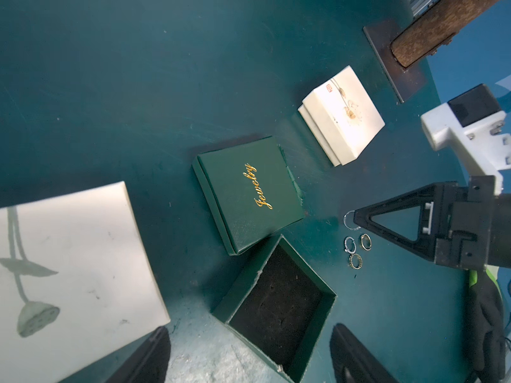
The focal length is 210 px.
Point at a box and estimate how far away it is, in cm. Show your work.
Position in the image: (276, 308)
Endpoints: (250, 347), (316, 274)
Span in pixels = sqrt((316 - 250)**2 + (347 - 274)**2) = 98 px
Real span ~ 8.0 cm
Depth = focal length * real span / span in pixels = 210 * 8.0 / 98 = 17.1 cm
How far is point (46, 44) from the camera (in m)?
0.157
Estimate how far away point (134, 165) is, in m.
0.168
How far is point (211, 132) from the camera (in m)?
0.204
